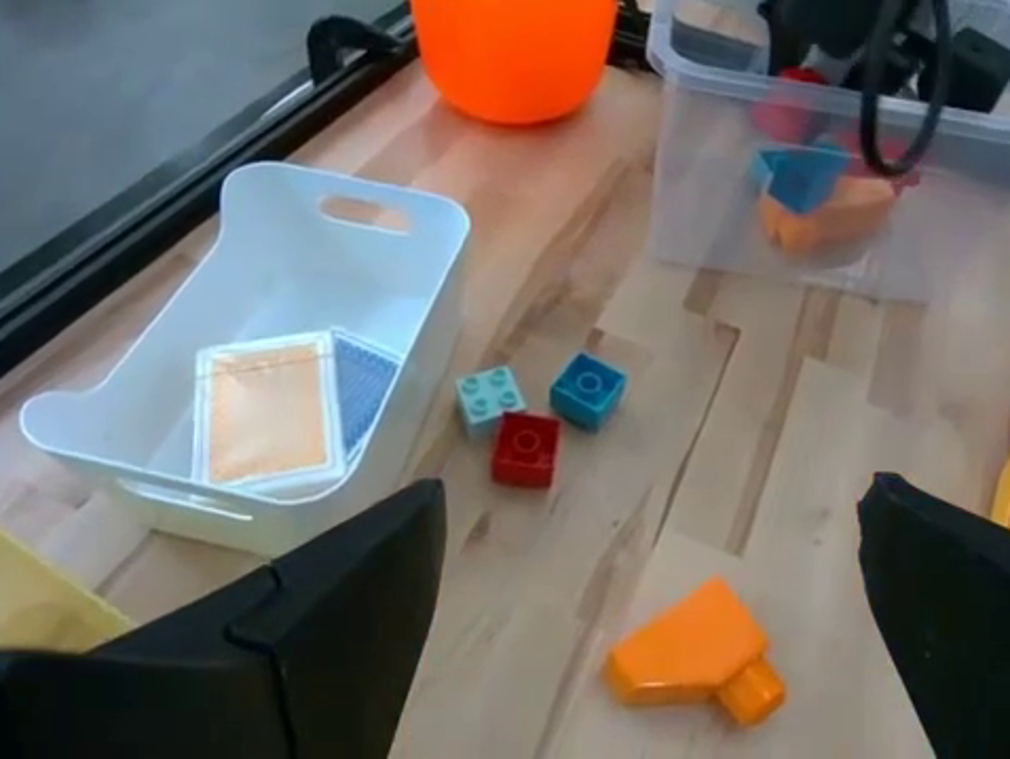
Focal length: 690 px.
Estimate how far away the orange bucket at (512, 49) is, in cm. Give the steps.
Physical size ≈ 14.4 cm
Opposite edges: (423, 61), (605, 61)
Apparent size = 605 - 423 = 182 px
Depth = focal length · physical size / apparent size = 690 · 14.4 / 182 = 54.6 cm
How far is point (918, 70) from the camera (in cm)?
37.3
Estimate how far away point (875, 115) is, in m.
0.35
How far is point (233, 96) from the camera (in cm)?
214.9
